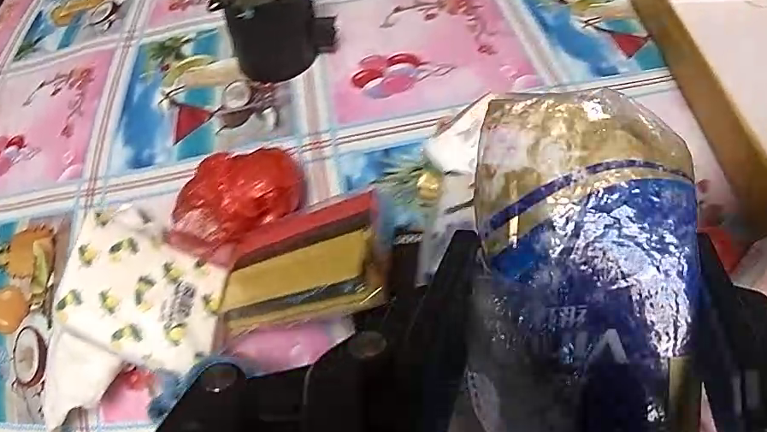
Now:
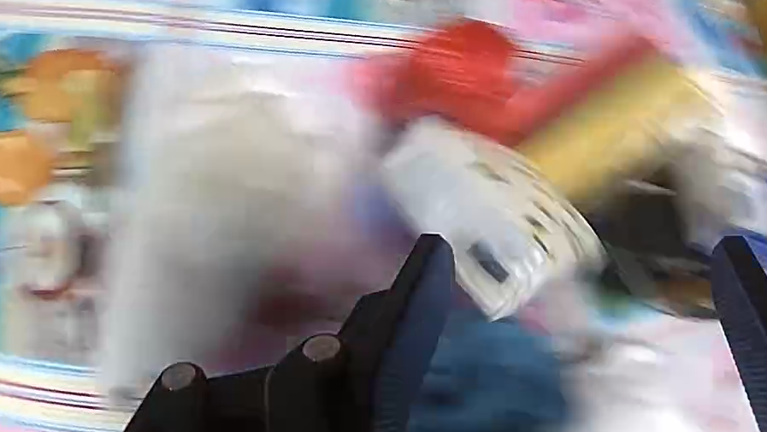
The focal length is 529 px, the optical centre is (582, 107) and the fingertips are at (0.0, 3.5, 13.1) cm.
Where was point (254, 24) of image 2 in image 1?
[133, 180]
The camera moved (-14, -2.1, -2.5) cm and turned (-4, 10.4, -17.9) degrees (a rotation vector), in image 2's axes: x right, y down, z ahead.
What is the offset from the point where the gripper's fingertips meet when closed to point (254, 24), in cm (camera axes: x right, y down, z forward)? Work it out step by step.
In image 1: (133, 180)
Lens distortion: too large to triangulate
Depth by eye ≈ 18.4 cm
Right of the camera ≈ -13.4 cm
Down from the camera ≈ -3.4 cm
Offset = (right, down, depth) - fingertips = (-13.4, -3.4, 18.4) - (0.0, 3.5, 13.1) = (-13.4, -6.9, 5.3) cm
Between the fingers? no
